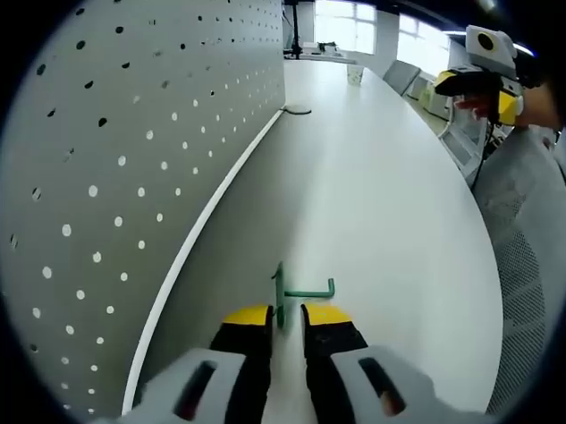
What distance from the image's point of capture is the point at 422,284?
0.120 meters

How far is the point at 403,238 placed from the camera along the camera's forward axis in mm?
150

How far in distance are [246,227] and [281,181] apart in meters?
0.069

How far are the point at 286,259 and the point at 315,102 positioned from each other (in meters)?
0.385

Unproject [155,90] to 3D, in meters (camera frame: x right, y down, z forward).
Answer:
(-0.080, -0.077, 0.080)

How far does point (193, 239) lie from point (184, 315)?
0.225ft

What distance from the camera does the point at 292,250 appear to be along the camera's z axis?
5.92 inches

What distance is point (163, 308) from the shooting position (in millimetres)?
117

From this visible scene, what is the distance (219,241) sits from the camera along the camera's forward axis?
0.158 meters

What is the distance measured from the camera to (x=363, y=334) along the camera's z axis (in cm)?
10.3

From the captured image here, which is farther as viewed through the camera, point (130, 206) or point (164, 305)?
point (164, 305)

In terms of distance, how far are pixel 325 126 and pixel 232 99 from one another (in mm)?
179

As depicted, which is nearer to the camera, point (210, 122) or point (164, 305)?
point (164, 305)

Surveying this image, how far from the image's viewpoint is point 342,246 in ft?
0.493

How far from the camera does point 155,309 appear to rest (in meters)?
0.111

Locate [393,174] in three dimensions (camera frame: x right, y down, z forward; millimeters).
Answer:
(141, -48, 209)

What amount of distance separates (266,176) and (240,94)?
4.07 inches

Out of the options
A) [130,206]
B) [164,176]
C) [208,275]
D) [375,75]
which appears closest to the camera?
[130,206]

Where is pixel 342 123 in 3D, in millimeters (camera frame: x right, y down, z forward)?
(107, -159, 302)

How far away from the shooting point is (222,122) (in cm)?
16.6

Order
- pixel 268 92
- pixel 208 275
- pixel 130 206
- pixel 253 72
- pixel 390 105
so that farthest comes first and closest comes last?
pixel 390 105, pixel 268 92, pixel 253 72, pixel 208 275, pixel 130 206

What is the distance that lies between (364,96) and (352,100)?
9.0cm

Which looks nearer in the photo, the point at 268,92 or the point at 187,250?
the point at 187,250
